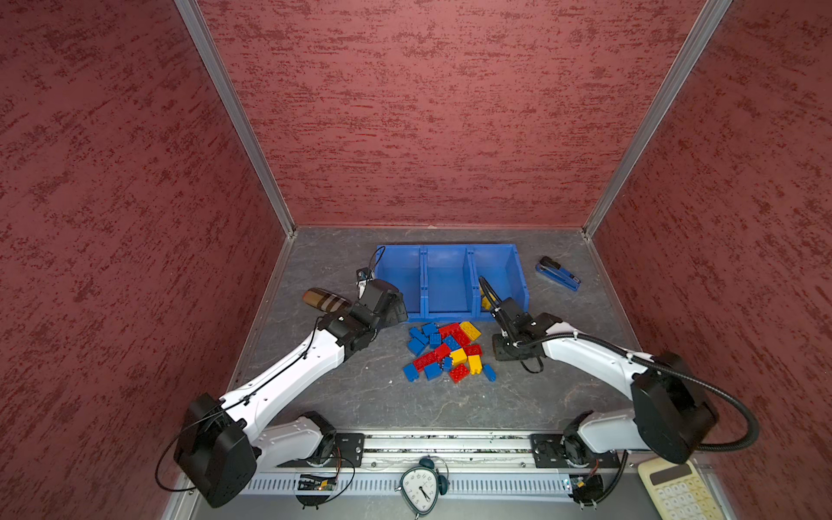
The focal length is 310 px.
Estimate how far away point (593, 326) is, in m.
0.980
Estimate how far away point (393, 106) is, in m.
0.894
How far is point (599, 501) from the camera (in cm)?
69.5
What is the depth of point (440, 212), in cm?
120.5
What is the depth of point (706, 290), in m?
0.752
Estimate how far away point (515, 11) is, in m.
0.721
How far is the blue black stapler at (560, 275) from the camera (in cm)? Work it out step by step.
Endpoints: (539, 261), (580, 289)
True span ≈ 16.0 cm
Span in the image = √((580 − 539)² + (289 − 261)²) = 50 px
Depth = focal length × true span / span in the image = 310 × 16.0 / 50 = 99.2 cm
